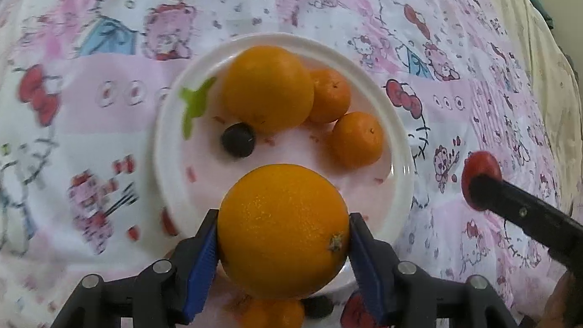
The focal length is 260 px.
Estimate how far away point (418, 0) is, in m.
0.314
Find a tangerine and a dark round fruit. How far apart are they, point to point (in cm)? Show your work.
Tangerine: at (273, 323), depth ≈ 12.6 cm
Dark round fruit: at (238, 140), depth ≈ 17.1 cm
Difference across the image ≈ 11.0 cm
Depth difference = 17.1 − 12.6 = 4.5 cm
Total distance = √(difference across the image² + depth difference²) = √(11.0² + 4.5²) = 11.9 cm
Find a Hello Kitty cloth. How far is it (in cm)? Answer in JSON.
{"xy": [72, 50], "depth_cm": 13.8}
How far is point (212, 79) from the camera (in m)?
0.177
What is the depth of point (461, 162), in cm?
26.0
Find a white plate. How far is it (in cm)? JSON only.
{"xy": [402, 142], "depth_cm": 21.1}
